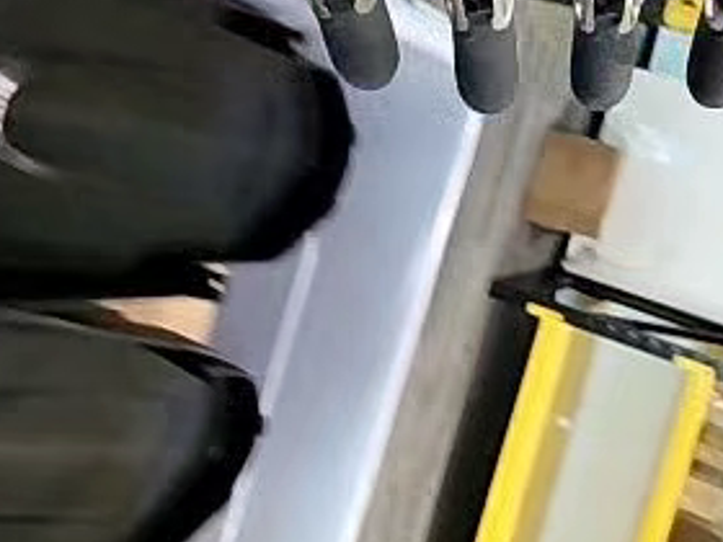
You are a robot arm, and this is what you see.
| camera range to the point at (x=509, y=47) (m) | 0.166 |
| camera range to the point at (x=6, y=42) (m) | 0.312 |
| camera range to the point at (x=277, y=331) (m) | 0.554 |
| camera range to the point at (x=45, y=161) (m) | 0.349 |
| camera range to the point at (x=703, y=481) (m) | 1.530 |
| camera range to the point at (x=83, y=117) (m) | 0.358 |
